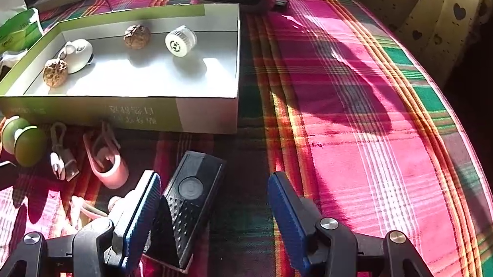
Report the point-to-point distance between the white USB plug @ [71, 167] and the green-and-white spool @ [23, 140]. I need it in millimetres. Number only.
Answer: 45
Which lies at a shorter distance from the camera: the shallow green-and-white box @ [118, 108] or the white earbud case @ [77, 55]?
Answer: shallow green-and-white box
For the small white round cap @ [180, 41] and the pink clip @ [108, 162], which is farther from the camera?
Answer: small white round cap
